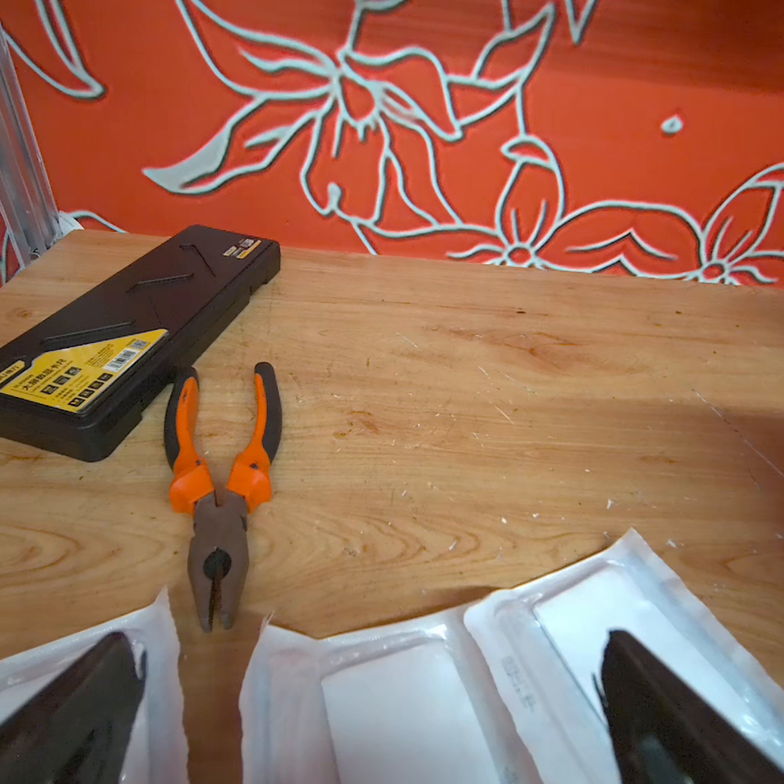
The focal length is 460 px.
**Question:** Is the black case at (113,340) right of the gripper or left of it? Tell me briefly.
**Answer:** Hmm, left.

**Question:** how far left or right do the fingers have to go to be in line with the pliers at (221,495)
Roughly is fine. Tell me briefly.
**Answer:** 7 cm left, approximately.

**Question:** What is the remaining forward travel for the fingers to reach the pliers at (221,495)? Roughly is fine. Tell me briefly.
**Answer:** Roughly 12 cm ahead of the tips.

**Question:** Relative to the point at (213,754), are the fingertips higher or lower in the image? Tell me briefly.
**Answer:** In the image, the fingertips appear higher than the point at (213,754).

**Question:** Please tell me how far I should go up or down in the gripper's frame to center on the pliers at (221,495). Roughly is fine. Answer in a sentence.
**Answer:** Shift 6 cm down.

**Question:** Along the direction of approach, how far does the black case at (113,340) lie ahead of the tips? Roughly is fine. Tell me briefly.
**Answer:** 20 cm along the approach axis.

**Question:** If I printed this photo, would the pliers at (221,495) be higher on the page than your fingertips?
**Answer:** Yes.

